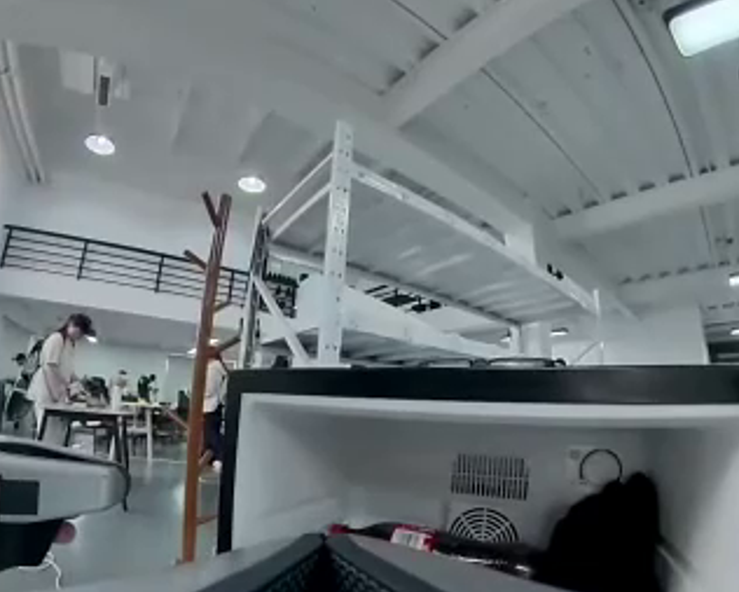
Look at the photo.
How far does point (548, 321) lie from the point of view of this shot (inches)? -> 93.5 inches.
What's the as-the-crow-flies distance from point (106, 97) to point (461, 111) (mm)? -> 4494 millimeters.
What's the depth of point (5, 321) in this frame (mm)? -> 4423 millimeters.
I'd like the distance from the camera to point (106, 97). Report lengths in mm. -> 3706 millimeters.
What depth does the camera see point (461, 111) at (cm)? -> 204.0 centimeters.
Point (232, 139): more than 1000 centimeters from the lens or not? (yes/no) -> No.
